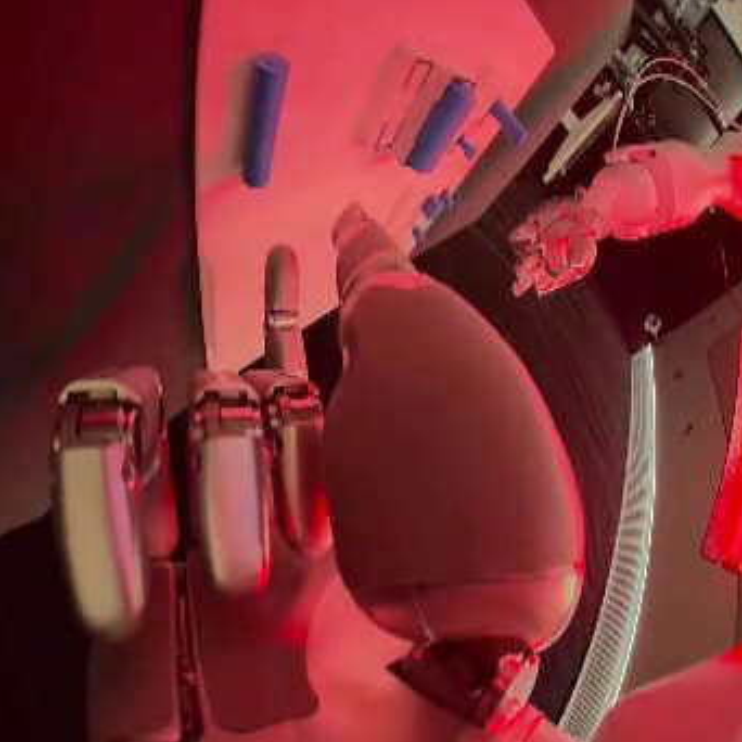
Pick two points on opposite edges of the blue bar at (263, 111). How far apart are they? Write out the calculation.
True size ≈ 5.3 cm
Edge pixels: (253, 187), (272, 54)
Apparent size = √((272 - 253)² + (187 - 54)²) = 134 px
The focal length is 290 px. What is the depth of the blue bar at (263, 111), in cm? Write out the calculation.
Depth = focal length × true size / apparent size = 290 × 5.3 / 134 = 11.5 cm
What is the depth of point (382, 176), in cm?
24.4
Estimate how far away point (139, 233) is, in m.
0.128
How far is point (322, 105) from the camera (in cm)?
14.1
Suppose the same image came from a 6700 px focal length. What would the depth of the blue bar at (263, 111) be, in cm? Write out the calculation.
Depth = focal length × true size / apparent size = 6700 × 5.3 / 134 = 265.0 cm
